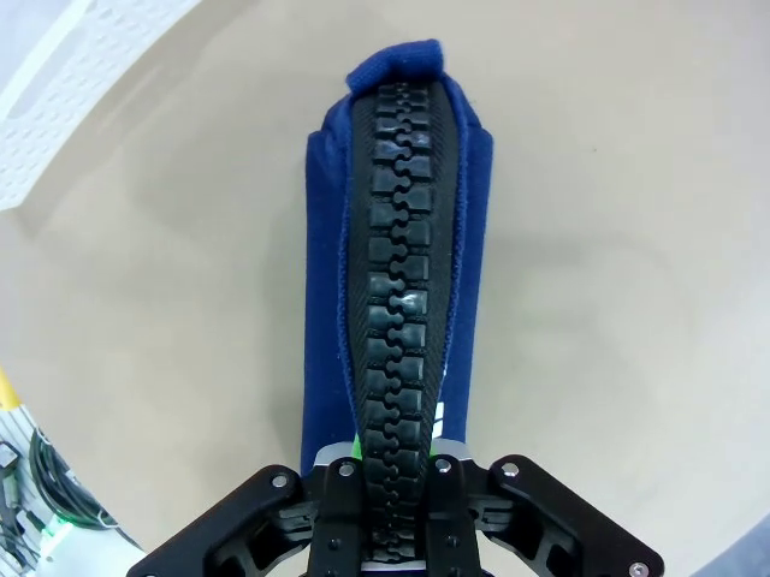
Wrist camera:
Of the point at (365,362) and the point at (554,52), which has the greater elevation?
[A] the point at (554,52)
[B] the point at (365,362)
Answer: [B] the point at (365,362)
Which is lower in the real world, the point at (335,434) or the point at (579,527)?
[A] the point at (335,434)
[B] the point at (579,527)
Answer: [A] the point at (335,434)
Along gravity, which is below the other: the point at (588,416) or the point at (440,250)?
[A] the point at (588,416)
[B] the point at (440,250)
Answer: [A] the point at (588,416)
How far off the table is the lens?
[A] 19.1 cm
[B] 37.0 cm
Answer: [A] 19.1 cm
